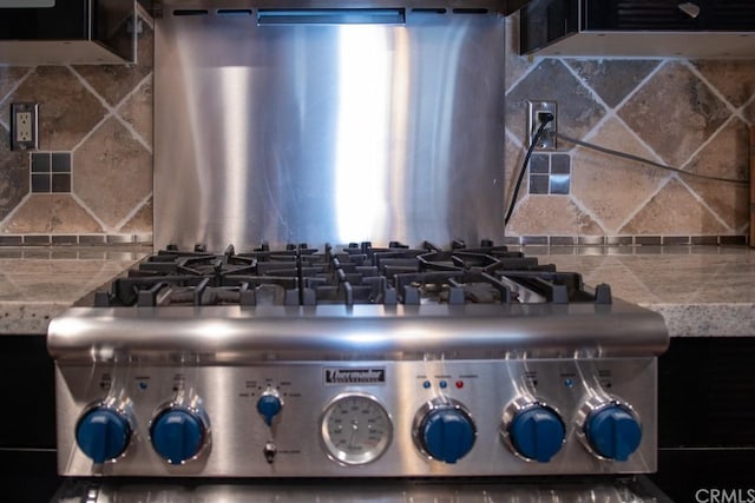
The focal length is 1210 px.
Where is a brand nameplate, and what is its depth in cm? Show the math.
Position in the image: (354, 376)
Edges: (325, 375), (385, 376)
Apparent size = √((385 - 325)² + (376 - 375)²) = 60 px
True size ≈ 7.6 cm
Distance from the camera = focal length · true size / apparent size = 1210 · 7.6 / 60 = 153.3 cm
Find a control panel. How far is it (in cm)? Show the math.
Position in the image: (359, 419)
Edges: (61, 419), (651, 415)
Apparent size = √((651 - 61)² + (419 - 415)²) = 590 px
True size ≈ 75.0 cm
Distance from the camera = focal length · true size / apparent size = 1210 · 75.0 / 590 = 153.8 cm
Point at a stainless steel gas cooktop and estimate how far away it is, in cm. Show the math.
Position in the image: (355, 369)
Edges: (58, 364), (652, 369)
Apparent size = √((652 - 58)² + (369 - 364)²) = 594 px
True size ≈ 75.8 cm
Distance from the camera = focal length · true size / apparent size = 1210 · 75.8 / 594 = 154.4 cm
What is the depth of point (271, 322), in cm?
154.0
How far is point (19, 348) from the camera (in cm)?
168.2
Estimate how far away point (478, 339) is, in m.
1.54
